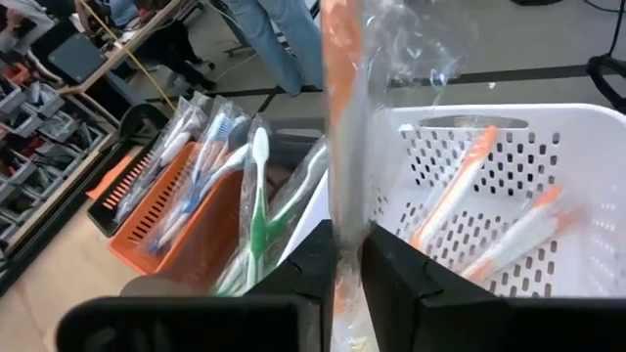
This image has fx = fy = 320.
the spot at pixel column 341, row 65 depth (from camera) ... 7.6 cm
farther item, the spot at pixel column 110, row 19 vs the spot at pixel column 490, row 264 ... the spot at pixel column 110, row 19
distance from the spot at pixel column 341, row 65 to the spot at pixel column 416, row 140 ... 15.5 cm
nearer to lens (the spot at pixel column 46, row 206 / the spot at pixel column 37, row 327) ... the spot at pixel column 37, row 327
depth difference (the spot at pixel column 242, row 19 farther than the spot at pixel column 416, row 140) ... 145.5 cm
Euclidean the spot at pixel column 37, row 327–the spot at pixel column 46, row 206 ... 30.5 cm
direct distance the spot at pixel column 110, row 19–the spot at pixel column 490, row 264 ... 284.8 cm
